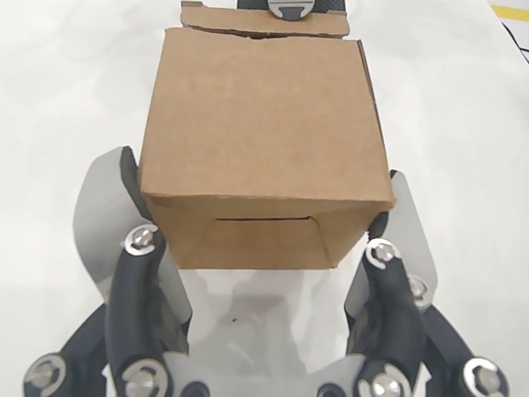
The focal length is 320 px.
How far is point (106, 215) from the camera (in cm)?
8.5
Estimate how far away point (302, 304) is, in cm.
15.7
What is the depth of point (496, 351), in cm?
15.5
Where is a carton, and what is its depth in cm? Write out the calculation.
Location: (265, 113)
Opposite edges: (142, 147), (385, 149)
Span in pixels = √((385 - 142)² + (149 - 147)²) = 243 px
Physical span ≈ 7.7 cm
Depth = focal length × physical span / span in pixels = 320 × 7.7 / 243 = 10.1 cm
